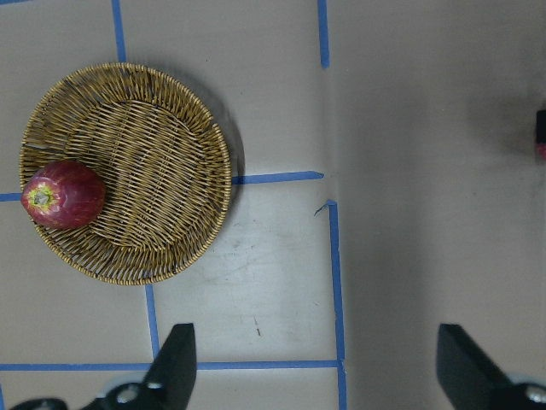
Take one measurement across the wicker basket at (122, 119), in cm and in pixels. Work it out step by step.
Physical span ~ 24.7 cm
Edge pixels: (125, 63), (125, 284)
Span in pixels = 284 - 63 = 221 px
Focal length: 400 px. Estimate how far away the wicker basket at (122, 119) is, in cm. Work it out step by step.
Distance from the camera = focal length * physical span / span in pixels = 400 * 24.7 / 221 = 44.7 cm
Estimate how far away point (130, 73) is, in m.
0.433
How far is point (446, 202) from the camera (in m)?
0.453
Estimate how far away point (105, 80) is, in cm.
44.4
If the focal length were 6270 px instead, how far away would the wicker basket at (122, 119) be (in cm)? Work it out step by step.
Distance from the camera = focal length * physical span / span in pixels = 6270 * 24.7 / 221 = 700.8 cm
